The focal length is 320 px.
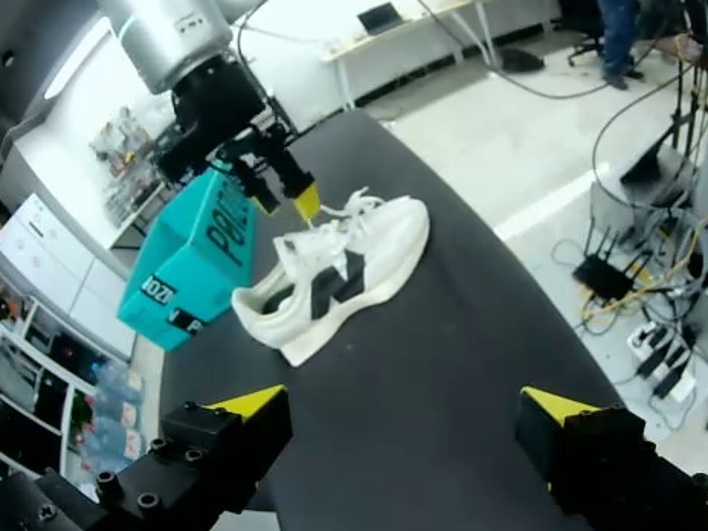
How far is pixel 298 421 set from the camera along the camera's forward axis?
369mm

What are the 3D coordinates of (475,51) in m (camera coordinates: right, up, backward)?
(1.243, 2.407, -2.817)

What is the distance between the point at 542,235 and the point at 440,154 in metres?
1.015

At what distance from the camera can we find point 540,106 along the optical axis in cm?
176.8

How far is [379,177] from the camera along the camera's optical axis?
0.613 metres

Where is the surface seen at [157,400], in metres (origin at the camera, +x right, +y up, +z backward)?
(-1.498, -0.969, -1.922)

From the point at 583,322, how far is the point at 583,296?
101 millimetres

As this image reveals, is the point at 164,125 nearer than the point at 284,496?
No

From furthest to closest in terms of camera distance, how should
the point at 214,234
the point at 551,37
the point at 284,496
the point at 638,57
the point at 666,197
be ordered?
the point at 551,37 > the point at 638,57 > the point at 666,197 > the point at 214,234 > the point at 284,496

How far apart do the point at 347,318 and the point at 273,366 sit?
0.135 m

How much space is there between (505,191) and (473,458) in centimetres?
147.9

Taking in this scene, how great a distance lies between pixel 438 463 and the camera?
261 mm

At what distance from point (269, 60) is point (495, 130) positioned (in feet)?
7.096

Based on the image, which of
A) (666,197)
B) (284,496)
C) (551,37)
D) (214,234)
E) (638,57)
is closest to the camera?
(284,496)

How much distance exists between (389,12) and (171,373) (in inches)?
119.98

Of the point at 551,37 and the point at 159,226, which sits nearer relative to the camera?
the point at 159,226

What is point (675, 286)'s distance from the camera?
61.0cm

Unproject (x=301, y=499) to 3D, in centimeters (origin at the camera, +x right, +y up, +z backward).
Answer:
(-7.3, -26.9, -30.0)

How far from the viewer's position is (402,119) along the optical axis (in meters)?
2.521

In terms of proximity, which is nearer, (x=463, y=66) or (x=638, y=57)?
(x=638, y=57)

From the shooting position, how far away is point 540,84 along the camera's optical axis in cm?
194.4

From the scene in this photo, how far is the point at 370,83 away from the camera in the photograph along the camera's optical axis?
2.953 meters

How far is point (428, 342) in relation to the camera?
1.145 feet
